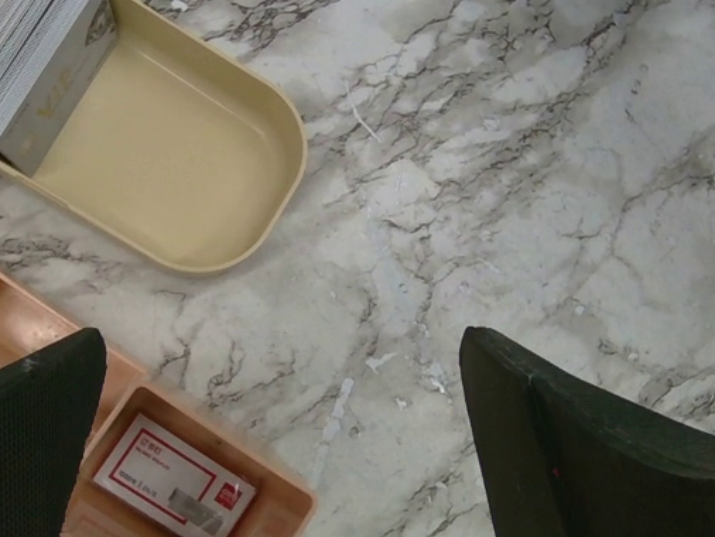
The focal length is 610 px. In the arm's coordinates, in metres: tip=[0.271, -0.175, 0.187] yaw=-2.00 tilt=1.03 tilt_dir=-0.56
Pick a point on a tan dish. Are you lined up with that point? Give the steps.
Tan dish: at (175, 158)
Going straight down, the gripper lands at: (222, 348)
Offset right in the image ≈ -0.027 m
Offset up in the image ≈ 0.098 m
Image right, in the arm's axes = (cos(yaw), sin(yaw)) = (cos(-2.00), sin(-2.00)) = (-0.416, -0.909)
Image up, in the arm's axes = (-sin(yaw), cos(yaw)) = (0.909, -0.416)
Move = offset right × image right + offset up × image up = -0.027 × (-0.416, -0.909) + 0.098 × (0.909, -0.416) = (0.100, -0.016) m
New position = tip + move = (0.271, -0.175) + (0.100, -0.016) = (0.371, -0.191) m
Distance to move = √(0.100² + (-0.016)²) = 0.101 m
Lined up (within 0.02 m)? 0.101 ≥ 0.02, so no
